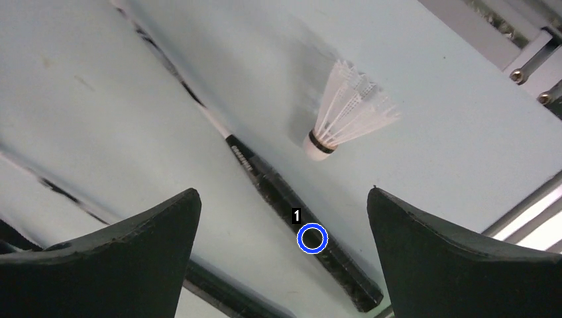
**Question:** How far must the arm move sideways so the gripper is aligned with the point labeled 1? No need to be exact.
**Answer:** For the fingers to line up with the point labeled 1, the hand should shift 27 mm to the right.

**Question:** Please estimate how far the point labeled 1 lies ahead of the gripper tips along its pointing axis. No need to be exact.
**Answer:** The forward offset of the point labeled 1 from the gripper's fingertips along the tool axis is 29 mm.

